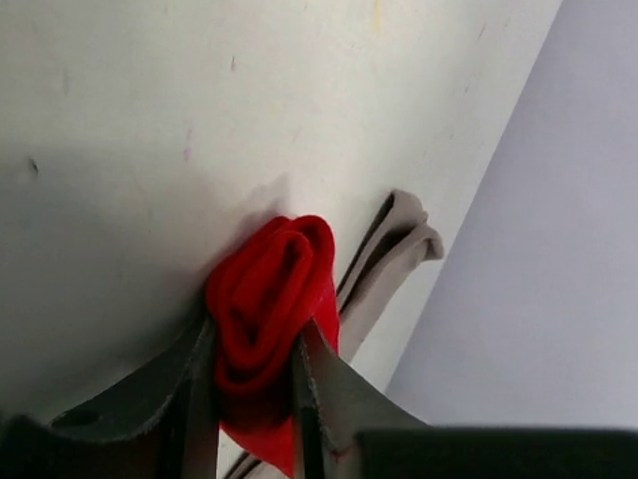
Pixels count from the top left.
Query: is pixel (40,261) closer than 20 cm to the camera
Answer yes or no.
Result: Yes.
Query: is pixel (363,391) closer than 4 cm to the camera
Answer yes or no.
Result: No.
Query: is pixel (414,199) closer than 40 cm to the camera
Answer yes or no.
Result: Yes.
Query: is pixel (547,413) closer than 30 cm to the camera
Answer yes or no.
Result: No.
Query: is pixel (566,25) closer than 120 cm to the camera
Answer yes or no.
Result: Yes.
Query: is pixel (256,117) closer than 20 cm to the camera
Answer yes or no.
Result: Yes.
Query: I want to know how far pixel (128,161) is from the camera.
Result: 9.5 cm.
